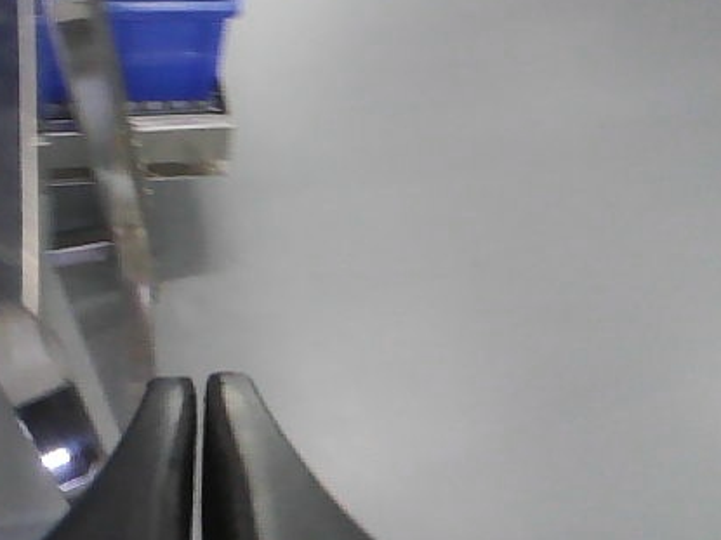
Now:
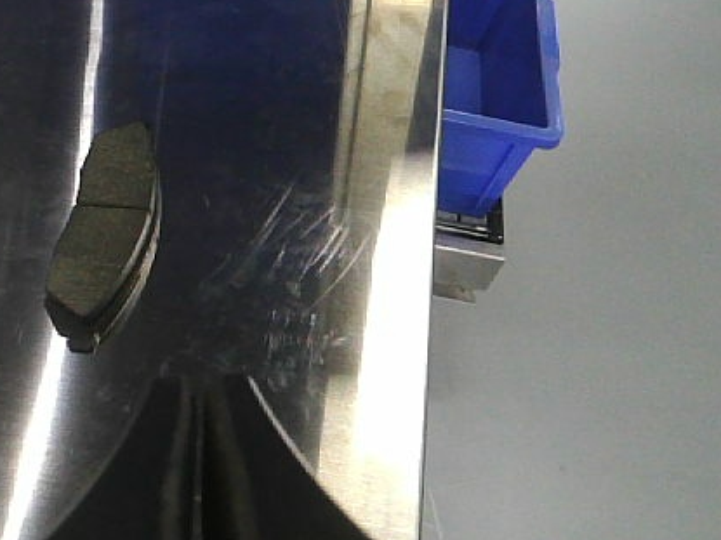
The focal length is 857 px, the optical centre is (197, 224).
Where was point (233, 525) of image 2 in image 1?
on the gripper
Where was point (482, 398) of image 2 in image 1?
[252, 252]
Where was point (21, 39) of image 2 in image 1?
out of view
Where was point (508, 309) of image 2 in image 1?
[257, 177]
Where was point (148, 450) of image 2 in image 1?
on the gripper
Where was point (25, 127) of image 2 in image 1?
out of view
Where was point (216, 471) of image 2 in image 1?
on the gripper
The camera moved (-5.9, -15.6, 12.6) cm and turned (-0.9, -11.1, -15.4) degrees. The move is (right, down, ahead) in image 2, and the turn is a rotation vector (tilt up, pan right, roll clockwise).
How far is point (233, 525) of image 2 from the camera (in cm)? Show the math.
Same point in image 1: it moves with the camera, so can't triangulate
Estimated depth ~ 8.2 cm
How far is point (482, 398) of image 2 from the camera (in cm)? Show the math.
Same point in image 1: (252, 252)
Lens distortion: small
With the camera's turn undone = (252, 252) rotated by (0.9, 11.1, 15.4) degrees = (413, 276)
Shift in y = 276 - 398 = -122 px
Pixels from centre = 276 - 224 = 52 px
Depth = (focal length * move down - pixels from centre * move ahead) / shift = (857 * (-15.6) - 52 * 12.6) / (-122) = (-13369.2 - 655.2) / (-122) = -14024.4 / (-122) = 115.0 cm
